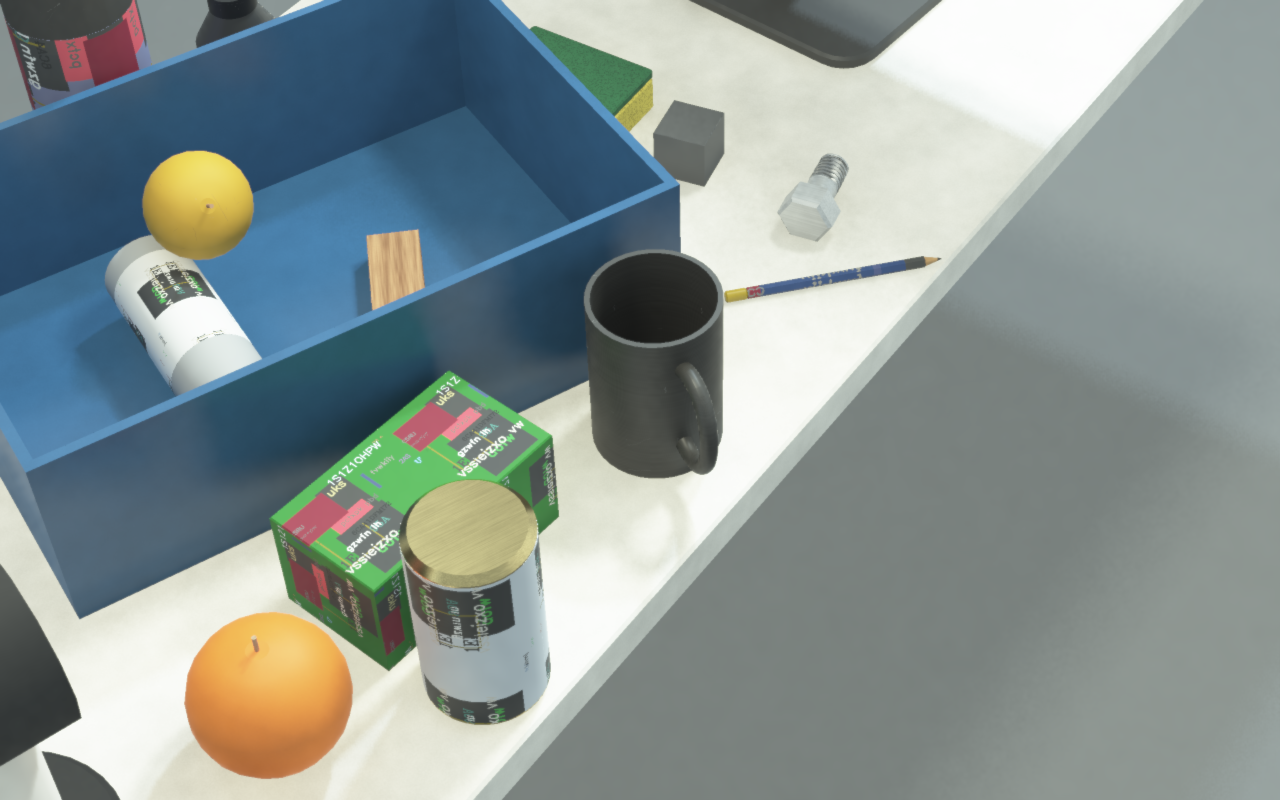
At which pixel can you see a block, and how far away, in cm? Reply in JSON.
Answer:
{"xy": [690, 142], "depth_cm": 132.2}

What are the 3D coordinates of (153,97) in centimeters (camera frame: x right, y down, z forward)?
(-28.8, -17.9, 125.8)

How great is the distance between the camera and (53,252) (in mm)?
1290

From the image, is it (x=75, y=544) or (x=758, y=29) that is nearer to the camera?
(x=75, y=544)

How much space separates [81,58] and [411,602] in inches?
16.49

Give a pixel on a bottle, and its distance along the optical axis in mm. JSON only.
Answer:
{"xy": [176, 315], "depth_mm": 1202}

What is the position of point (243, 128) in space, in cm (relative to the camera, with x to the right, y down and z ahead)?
(-24.4, -16.7, 131.0)

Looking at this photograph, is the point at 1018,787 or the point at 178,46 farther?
the point at 178,46

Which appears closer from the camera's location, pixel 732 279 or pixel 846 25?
pixel 732 279

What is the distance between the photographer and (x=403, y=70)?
1.351 metres

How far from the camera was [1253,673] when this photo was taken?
2048 millimetres

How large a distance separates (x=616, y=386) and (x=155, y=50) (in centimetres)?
177.6

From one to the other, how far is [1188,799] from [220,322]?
3.724 feet

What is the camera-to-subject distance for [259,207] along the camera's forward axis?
1338 millimetres

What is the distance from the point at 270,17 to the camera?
1.317 m

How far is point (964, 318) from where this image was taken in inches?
93.71

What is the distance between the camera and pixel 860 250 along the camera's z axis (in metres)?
1.302

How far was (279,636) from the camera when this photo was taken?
102.4cm

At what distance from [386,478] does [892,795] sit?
99.7 cm
